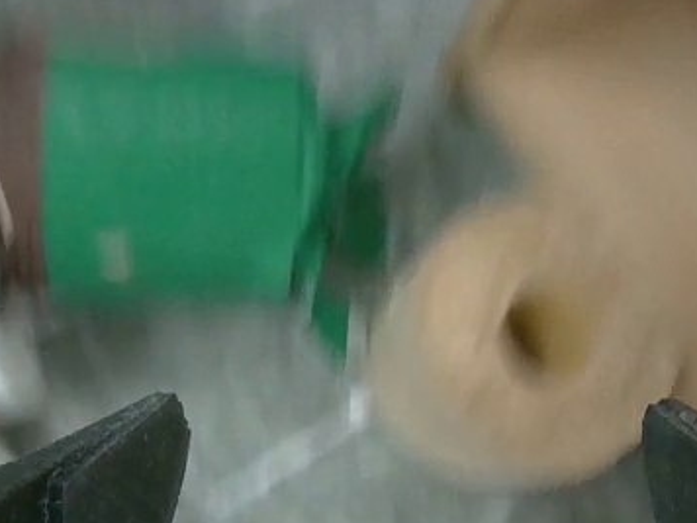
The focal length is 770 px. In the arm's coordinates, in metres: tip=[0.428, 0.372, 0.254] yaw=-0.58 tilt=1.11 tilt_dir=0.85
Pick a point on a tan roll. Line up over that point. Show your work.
Tan roll: pixel (521, 353)
Where the gripper would land: (304, 451)
Offset right in the picture: about 0.074 m
Offset up in the picture: about 0.035 m
Picture right, in the arm's axes = (cos(yaw), sin(yaw)) = (cos(-0.58), sin(-0.58)) = (0.836, -0.548)
Picture up, in the arm's axes = (-sin(yaw), cos(yaw)) = (0.548, 0.836)
Move = offset right * picture right + offset up * picture up = 0.074 * (0.836, -0.548) + 0.035 * (0.548, 0.836) = (0.081, -0.011) m
Target = tip + move = (0.428, 0.372) + (0.081, -0.011) = (0.509, 0.361) m
Length of the move = sqrt(0.081^2 + (-0.011)^2) = 0.082 m
Already lined up (within 0.02 m)? 0.082 >= 0.02, so no
